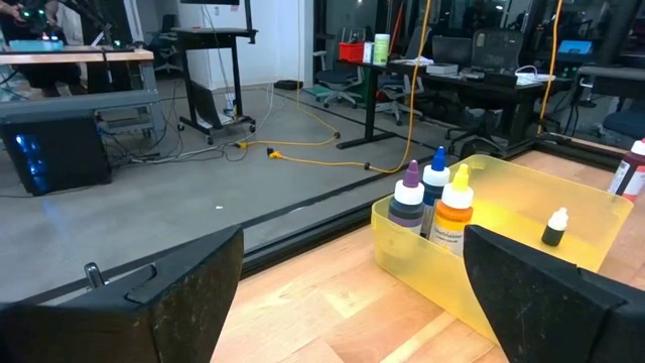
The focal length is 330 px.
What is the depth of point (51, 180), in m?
2.174
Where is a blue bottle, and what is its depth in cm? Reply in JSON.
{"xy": [435, 171], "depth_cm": 34.5}
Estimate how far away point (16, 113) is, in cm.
201.9
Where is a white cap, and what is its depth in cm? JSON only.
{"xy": [558, 222], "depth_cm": 37.4}
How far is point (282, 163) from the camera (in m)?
2.672
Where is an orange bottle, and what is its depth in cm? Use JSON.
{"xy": [454, 213], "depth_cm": 30.2}
